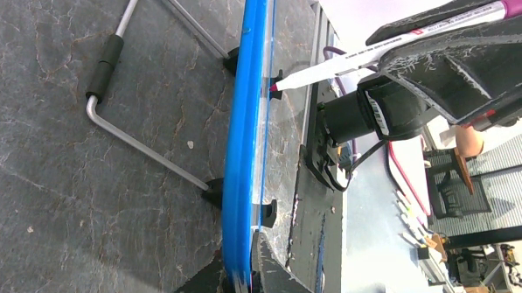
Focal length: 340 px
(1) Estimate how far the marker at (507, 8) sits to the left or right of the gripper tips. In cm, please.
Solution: The left/right displacement of the marker at (507, 8) relative to the tool tip is 13.9 centimetres right.
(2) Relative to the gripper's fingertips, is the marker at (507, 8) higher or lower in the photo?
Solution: The marker at (507, 8) is higher in the photo.
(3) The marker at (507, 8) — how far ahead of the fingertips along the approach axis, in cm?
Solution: Measured along the approach axis, the fingertips are short of the marker at (507, 8) by 10.8 centimetres.
